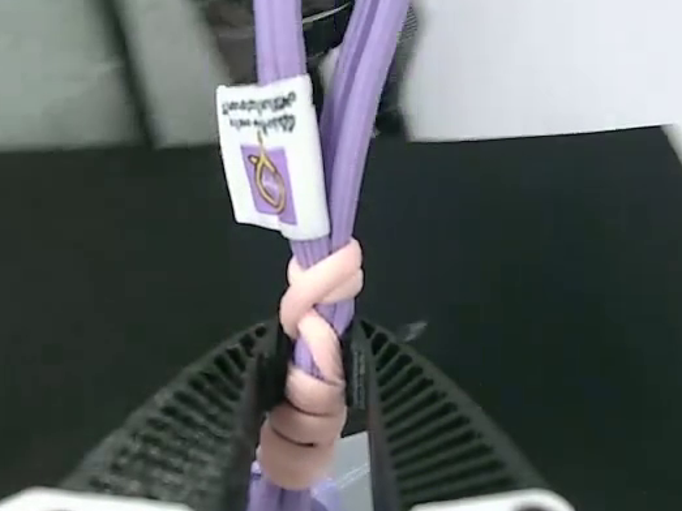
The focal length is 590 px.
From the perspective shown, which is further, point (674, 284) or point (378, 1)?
point (674, 284)

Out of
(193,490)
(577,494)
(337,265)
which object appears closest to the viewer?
(193,490)

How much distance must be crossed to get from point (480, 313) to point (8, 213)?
33.4 centimetres

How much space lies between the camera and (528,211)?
1.500ft

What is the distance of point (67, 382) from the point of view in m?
0.366

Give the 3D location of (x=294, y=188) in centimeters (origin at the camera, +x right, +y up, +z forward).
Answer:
(-0.8, 1.2, 10.6)

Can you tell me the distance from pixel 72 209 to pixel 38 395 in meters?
0.129

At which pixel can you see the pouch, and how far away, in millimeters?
(278, 18), 100 millimeters

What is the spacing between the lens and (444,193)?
456 millimetres

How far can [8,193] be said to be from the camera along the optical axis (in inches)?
16.43

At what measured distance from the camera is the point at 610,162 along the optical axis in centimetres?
49.0

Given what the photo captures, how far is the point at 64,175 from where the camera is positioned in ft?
1.404

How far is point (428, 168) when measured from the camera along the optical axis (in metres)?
0.464

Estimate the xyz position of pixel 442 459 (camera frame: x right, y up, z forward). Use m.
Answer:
(0.015, -0.030, 0.087)

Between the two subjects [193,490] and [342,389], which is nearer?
[193,490]

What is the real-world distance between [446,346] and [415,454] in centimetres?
32.1

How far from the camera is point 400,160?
18.27 inches

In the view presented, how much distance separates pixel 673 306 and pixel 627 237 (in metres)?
0.060
